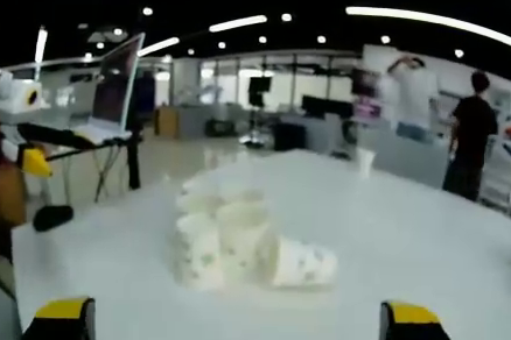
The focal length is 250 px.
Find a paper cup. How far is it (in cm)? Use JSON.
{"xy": [197, 236], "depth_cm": 29.0}
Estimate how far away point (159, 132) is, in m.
5.232
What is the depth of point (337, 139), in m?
2.307
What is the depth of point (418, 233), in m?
0.457
